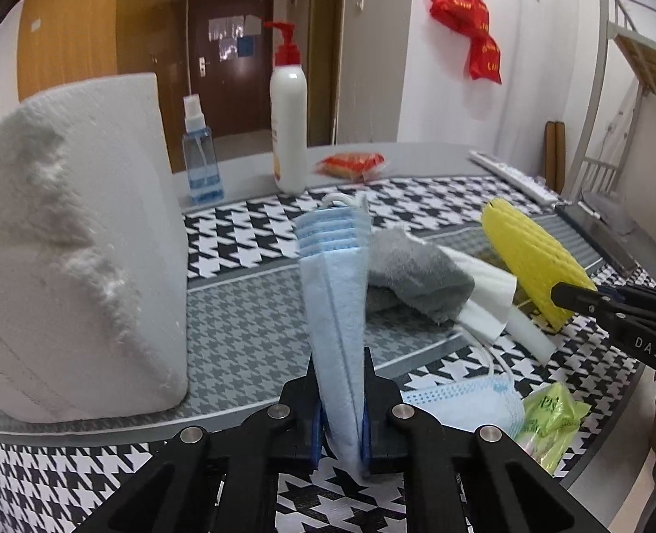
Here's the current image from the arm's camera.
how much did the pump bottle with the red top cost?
Can't tell from the photo.
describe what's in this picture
A gripper holds a light blue face mask over a houndstooth-patterned table with bottles, cloths, a yellow textured item and a white foam block on it.
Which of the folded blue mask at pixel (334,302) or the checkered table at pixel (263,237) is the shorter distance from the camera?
The folded blue mask
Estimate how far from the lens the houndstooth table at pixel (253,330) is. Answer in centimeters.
17.9 cm
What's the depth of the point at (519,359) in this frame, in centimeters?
15.7 cm
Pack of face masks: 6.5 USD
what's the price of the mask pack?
6.5 USD
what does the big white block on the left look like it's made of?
It looks like white polystyrene foam.
